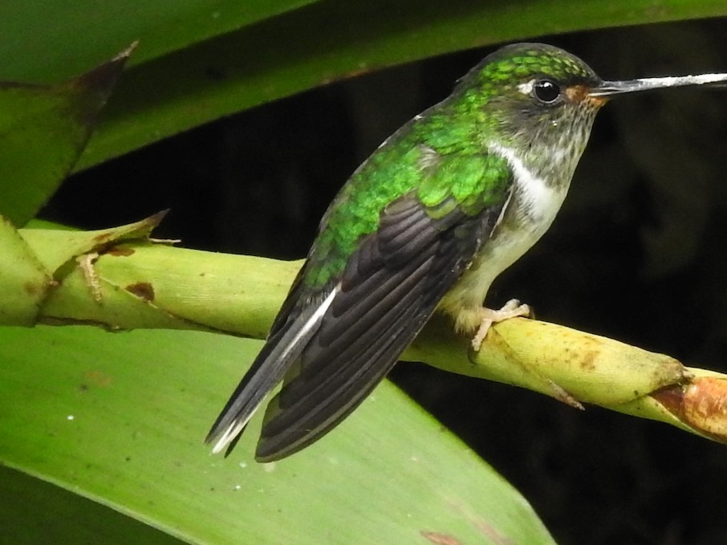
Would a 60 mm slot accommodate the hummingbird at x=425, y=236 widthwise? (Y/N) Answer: Y
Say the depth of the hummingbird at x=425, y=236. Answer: 225 mm
